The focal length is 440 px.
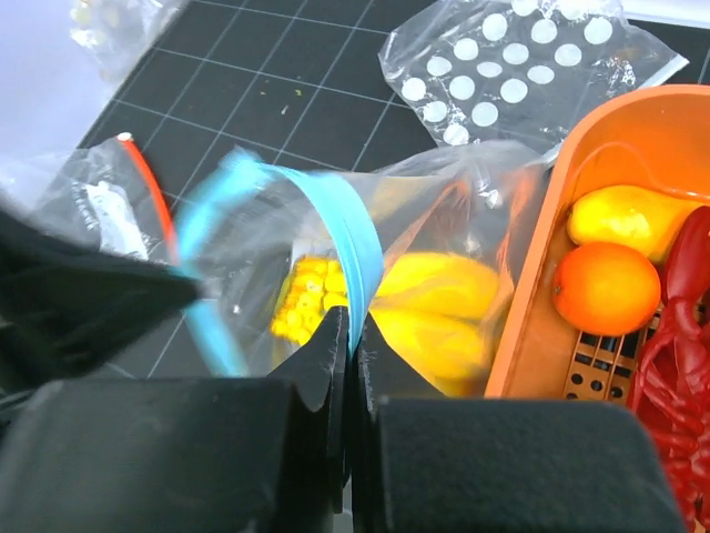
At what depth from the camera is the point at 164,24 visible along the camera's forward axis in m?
0.69

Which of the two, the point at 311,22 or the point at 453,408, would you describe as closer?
the point at 453,408

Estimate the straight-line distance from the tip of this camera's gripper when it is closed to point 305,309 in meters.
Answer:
0.12

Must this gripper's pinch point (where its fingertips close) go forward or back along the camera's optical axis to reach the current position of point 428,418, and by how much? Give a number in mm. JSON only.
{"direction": "back", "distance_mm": 110}

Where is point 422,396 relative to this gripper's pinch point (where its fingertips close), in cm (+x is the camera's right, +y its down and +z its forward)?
(1.4, 0.5, -7.3)

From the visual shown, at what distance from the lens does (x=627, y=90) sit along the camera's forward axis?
46.8 cm

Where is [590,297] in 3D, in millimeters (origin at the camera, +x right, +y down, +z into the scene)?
(175, 23, 323)

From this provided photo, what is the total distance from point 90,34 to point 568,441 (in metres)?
0.78

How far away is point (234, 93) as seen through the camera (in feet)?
2.01

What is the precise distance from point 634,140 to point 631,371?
0.620ft

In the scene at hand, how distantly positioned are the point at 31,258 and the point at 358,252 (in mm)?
172

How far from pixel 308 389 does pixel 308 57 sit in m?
0.62

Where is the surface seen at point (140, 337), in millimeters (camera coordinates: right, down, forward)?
(-124, 41, 248)

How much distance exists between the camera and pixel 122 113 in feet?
2.13

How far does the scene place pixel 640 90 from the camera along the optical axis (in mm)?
291

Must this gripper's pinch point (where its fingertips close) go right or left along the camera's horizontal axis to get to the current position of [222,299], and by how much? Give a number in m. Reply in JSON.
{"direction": "left", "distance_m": 0.080}

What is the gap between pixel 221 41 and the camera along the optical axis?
659 millimetres

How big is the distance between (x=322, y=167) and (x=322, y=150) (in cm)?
2.5

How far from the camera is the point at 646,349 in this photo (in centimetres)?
29.3

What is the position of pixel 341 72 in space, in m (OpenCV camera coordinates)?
(-0.021, -0.260, 0.582)

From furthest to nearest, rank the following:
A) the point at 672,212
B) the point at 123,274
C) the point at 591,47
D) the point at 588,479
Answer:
the point at 591,47 → the point at 672,212 → the point at 123,274 → the point at 588,479

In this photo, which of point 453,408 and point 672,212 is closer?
point 453,408

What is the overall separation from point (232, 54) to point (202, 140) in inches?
6.01

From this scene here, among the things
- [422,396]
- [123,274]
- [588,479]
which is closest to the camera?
[588,479]

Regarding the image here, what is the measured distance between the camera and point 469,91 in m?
0.51

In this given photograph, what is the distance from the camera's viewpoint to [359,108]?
55.4 cm
